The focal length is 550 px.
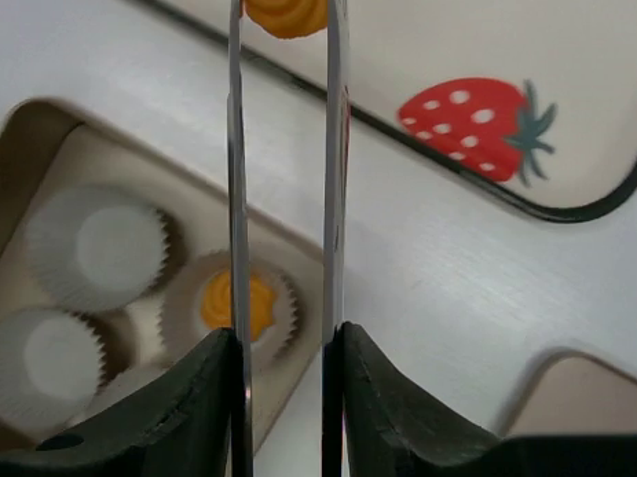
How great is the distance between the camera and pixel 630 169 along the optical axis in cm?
29.0

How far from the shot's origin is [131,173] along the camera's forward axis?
307 millimetres

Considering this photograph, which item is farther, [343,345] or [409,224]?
[409,224]

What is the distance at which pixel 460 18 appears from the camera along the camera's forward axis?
30.0cm

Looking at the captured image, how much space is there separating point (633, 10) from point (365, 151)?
15.9cm

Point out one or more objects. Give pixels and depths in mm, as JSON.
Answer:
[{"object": "empty paper cup", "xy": [99, 243], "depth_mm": 304}, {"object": "strawberry-printed tray", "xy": [581, 58], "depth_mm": 296}]

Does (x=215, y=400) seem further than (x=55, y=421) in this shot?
No

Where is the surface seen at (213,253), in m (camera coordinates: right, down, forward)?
(-0.055, 0.008, 0.285)

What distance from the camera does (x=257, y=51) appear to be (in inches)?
11.77

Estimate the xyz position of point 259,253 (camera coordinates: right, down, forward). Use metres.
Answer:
(-0.033, 0.009, 0.300)

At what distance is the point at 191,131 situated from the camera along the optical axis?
0.31 metres

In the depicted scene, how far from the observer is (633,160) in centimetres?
29.0

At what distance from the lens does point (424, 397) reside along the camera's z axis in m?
0.09

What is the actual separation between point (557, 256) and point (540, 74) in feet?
0.32

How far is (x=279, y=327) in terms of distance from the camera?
0.28m

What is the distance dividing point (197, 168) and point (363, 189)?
0.09 metres

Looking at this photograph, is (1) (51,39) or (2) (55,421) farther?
(1) (51,39)

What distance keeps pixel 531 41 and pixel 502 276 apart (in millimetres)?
127
